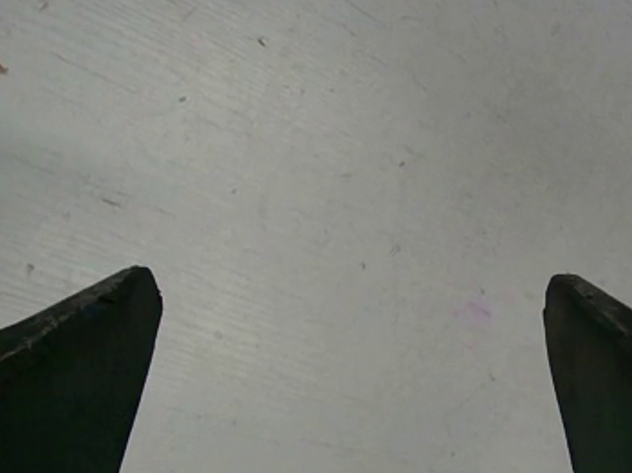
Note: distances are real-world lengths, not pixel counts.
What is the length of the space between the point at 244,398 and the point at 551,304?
0.769 ft

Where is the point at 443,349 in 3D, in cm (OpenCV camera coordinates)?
(7.2, 6.3, 39.7)

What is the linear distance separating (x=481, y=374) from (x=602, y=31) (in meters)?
0.211

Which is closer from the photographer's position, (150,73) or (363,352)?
(150,73)

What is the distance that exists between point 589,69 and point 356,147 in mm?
155

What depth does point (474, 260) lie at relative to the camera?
0.391 metres

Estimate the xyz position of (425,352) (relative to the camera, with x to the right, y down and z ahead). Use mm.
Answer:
(61, 64, 392)

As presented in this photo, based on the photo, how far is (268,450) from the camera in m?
0.366

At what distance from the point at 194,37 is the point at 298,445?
20.9cm

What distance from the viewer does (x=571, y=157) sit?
404mm

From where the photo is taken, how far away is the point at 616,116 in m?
0.410

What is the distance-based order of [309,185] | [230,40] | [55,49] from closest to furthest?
1. [55,49]
2. [230,40]
3. [309,185]

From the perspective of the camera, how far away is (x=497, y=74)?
1.207 feet

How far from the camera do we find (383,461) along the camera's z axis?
15.72 inches

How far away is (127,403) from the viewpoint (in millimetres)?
141

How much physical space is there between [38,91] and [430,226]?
0.652 feet

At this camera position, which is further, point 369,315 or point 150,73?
point 369,315

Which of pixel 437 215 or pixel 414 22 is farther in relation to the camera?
pixel 437 215

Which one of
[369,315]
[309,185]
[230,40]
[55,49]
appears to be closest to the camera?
[55,49]

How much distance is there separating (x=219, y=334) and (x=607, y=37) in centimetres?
27.3

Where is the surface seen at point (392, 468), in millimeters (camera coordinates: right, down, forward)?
(44, 131, 403)

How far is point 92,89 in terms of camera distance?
0.290 m

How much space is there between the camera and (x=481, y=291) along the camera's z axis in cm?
39.8
